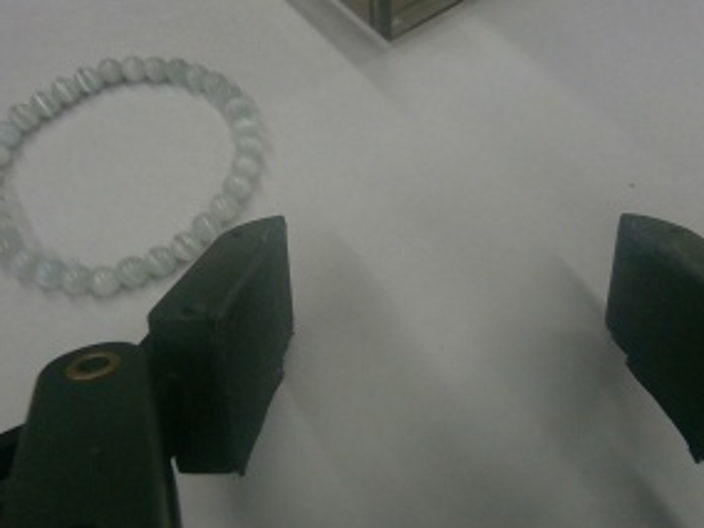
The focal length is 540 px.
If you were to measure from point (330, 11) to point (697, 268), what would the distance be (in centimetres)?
12.2

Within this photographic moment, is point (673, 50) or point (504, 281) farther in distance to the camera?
point (673, 50)

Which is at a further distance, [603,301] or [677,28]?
[677,28]

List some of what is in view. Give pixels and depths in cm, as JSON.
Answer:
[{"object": "white table", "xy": [583, 110], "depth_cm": 12.9}]

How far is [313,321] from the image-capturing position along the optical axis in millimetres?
110

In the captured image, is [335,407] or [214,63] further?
[214,63]

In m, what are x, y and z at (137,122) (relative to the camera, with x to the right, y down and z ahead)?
(-0.052, -0.035, 0.138)

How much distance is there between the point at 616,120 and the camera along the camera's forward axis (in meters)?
0.127

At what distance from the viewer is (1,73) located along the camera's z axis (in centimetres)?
14.9

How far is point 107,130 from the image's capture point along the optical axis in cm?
13.7

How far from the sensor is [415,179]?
0.404 ft

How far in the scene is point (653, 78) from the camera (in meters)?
0.133

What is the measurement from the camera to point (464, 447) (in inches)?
3.77

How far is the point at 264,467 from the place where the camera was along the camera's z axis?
0.321 feet

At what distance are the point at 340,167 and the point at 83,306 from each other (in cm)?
6.1

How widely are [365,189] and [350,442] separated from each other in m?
0.055

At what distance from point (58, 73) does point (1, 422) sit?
90mm

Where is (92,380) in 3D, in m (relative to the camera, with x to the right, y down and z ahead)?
(-0.029, 0.013, 0.065)
